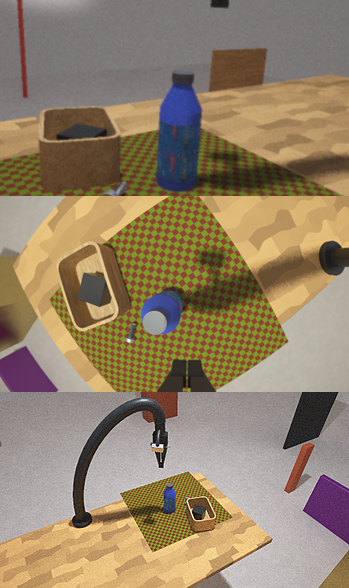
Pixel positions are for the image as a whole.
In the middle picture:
Measured from the camera, the bolt is 37.0 centimetres away.
The sideways and vertical offset from the gripper's axis to the block is 17.7 centimetres left and 4.9 centimetres up.
Depth-wise, along the approach, the bottle lies in front of the fingers by 8.7 centimetres.
